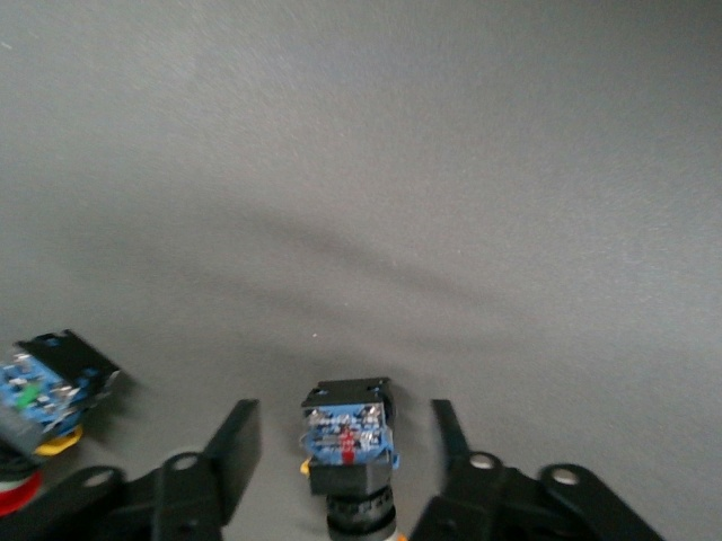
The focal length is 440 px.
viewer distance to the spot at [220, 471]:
12 centimeters
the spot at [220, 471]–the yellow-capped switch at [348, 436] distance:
6 centimeters
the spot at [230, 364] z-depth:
20 centimeters
